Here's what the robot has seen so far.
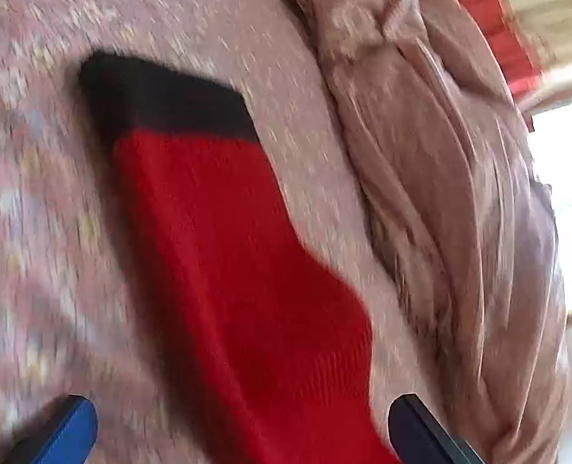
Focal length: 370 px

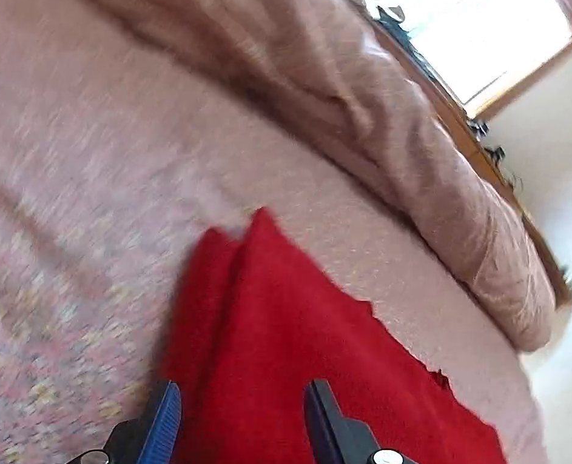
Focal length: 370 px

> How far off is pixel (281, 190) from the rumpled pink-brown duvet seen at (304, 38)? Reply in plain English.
Around 25.4 centimeters, point to point.
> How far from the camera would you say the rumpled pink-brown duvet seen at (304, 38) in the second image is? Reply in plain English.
Somewhere near 48.4 centimeters.
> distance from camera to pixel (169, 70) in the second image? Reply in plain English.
41.2 centimeters or so.
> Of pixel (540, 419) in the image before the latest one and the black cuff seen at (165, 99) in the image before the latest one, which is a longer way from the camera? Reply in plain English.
Pixel (540, 419) in the image before the latest one is the more distant one.
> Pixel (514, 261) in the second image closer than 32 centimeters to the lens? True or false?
false
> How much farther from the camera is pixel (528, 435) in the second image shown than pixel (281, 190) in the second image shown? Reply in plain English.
16.1 centimeters more distance.
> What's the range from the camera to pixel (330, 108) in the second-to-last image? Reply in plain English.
I'd say 32.9 centimeters.
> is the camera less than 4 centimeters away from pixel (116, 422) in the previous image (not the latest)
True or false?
false
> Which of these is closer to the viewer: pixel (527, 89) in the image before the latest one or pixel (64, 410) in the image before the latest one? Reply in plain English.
Pixel (64, 410) in the image before the latest one.
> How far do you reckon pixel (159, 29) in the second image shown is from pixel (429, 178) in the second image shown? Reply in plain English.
My estimate is 47.0 centimeters.
